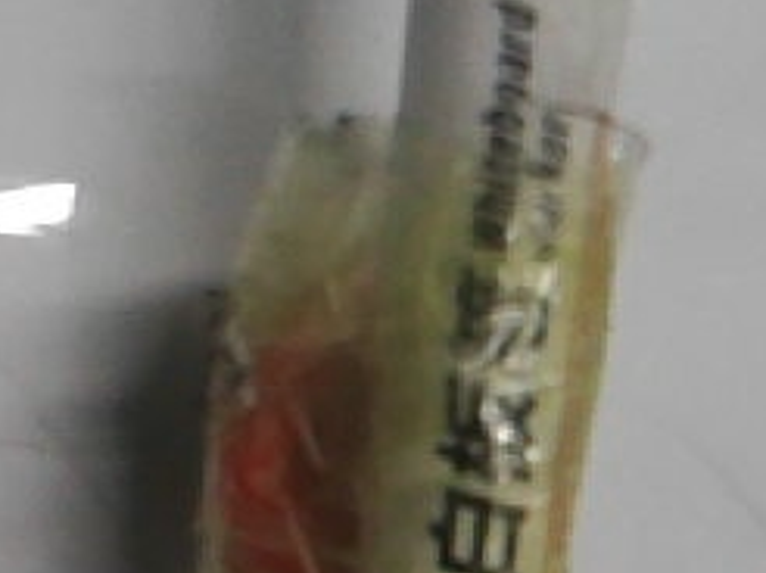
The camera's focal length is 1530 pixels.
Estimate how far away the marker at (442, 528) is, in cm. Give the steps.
Real size ≈ 1.3 cm
Opposite edges: (364, 520), (566, 543)
Apparent size = √((566 − 364)² + (543 − 520)²) = 203 px
Distance = focal length × real size ÷ apparent size = 1530 × 1.3 ÷ 203 = 9.8 cm
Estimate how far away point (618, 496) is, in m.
0.157
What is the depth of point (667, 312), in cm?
15.5
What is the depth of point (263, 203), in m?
0.107
